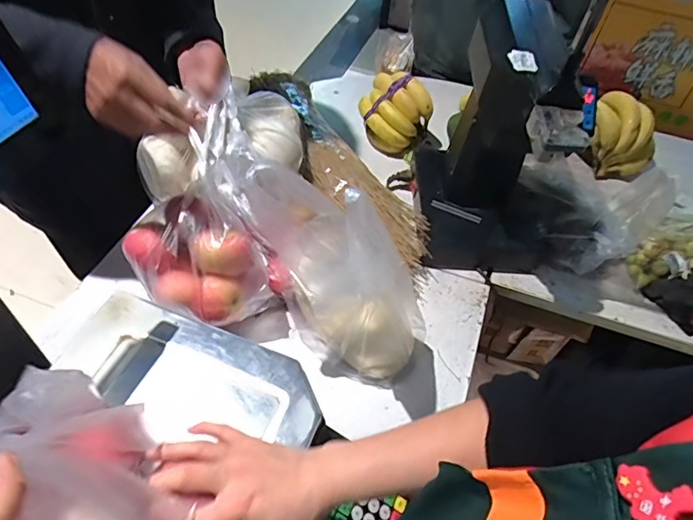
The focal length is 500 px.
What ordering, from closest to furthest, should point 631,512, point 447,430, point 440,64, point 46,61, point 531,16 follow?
1. point 631,512
2. point 447,430
3. point 46,61
4. point 531,16
5. point 440,64

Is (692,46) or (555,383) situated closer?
(555,383)

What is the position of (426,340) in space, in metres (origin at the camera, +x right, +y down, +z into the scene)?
(0.123, 0.124, 0.770)

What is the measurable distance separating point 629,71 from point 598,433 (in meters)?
2.04

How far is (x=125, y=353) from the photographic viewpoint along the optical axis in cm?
55.3

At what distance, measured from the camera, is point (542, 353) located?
109.4 centimetres

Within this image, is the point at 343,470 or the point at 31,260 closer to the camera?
the point at 343,470

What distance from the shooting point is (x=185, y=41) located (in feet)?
2.47

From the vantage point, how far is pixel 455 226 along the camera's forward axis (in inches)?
34.83

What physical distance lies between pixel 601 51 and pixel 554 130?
1685 mm

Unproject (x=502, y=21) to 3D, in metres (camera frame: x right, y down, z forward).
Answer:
(0.228, -0.349, 0.726)

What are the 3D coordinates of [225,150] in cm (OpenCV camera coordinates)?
(-18.0, -16.3, 73.9)

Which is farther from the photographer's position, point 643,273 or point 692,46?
point 692,46

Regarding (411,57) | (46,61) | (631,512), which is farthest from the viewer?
(411,57)

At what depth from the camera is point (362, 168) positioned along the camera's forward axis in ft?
2.96

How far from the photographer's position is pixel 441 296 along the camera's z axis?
82.7 cm

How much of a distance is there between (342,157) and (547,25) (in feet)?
1.24

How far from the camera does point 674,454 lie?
0.22m

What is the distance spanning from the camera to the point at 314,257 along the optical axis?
2.030ft

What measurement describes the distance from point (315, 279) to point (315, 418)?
0.579ft

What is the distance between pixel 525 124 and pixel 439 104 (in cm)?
75.9

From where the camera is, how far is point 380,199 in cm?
85.8

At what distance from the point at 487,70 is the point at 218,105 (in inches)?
15.56
